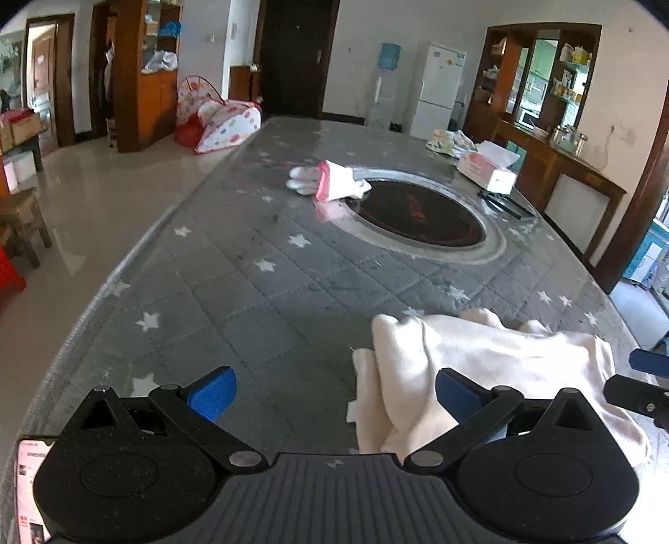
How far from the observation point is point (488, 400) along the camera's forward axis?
0.090 meters

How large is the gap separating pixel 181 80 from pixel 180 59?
0.285 m

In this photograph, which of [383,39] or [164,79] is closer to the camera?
[164,79]

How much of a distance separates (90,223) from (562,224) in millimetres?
3557

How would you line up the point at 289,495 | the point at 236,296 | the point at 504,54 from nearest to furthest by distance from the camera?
the point at 289,495 < the point at 236,296 < the point at 504,54

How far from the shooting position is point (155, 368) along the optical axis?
0.200 meters

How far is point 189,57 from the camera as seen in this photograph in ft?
8.129

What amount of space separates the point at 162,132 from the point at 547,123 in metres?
4.116

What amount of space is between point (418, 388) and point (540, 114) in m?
3.406

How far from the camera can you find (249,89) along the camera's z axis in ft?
10.514

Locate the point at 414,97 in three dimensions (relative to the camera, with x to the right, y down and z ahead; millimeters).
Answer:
(1013, -2563, 3376)

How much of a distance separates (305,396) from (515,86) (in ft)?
14.804

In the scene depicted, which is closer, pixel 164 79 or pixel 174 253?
pixel 174 253

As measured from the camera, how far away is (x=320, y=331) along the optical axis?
0.255 meters

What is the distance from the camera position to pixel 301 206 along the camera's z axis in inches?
16.34

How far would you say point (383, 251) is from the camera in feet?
1.182

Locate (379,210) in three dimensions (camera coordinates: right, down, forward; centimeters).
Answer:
(6.3, -12.5, 44.9)

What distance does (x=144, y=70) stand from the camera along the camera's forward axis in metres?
2.076

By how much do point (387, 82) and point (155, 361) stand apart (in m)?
4.434

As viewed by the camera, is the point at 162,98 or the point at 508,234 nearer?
the point at 508,234

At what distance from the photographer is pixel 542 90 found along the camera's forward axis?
279.2 centimetres

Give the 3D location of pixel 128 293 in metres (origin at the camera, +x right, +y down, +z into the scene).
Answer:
(-0.200, -0.001, 0.250)

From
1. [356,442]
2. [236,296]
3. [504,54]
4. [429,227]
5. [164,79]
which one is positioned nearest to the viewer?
[356,442]
